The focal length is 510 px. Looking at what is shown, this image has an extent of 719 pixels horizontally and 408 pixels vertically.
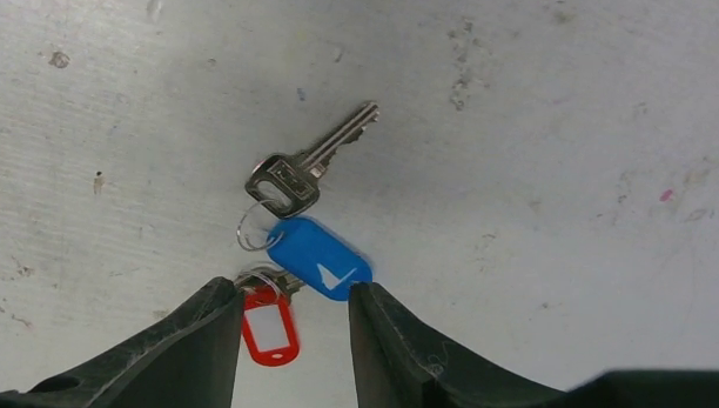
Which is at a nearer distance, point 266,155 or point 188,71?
point 188,71

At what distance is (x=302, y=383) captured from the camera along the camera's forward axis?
0.246 metres

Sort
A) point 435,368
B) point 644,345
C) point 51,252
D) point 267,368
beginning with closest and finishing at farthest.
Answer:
point 435,368 < point 51,252 < point 267,368 < point 644,345

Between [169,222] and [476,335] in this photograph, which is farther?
[476,335]

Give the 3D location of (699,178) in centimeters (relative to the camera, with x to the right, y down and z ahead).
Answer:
(13.0, -1.0, 21.1)

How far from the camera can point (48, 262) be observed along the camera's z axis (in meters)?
0.179

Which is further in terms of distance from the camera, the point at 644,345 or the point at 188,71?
the point at 644,345

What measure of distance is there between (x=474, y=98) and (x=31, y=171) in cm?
14.7

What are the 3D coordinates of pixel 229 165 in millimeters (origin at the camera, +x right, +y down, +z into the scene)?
(-44, -13, 169)

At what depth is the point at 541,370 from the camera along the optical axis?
27.1 cm

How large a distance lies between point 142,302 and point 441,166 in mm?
129

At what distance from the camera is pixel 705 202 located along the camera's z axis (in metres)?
0.219

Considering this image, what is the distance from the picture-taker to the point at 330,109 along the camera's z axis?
0.540 feet

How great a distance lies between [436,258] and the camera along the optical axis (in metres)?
0.211

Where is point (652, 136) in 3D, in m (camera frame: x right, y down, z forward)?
(0.104, -0.024, 0.195)

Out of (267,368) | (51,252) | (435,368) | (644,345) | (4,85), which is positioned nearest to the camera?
(435,368)

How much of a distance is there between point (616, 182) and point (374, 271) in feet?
0.320

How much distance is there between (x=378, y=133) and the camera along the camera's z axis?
17.3 cm

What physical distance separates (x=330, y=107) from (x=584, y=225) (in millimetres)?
118

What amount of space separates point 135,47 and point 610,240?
0.195 meters

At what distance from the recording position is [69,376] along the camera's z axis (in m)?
0.068

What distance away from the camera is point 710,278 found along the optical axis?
9.76 inches

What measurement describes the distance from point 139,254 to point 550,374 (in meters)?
0.215
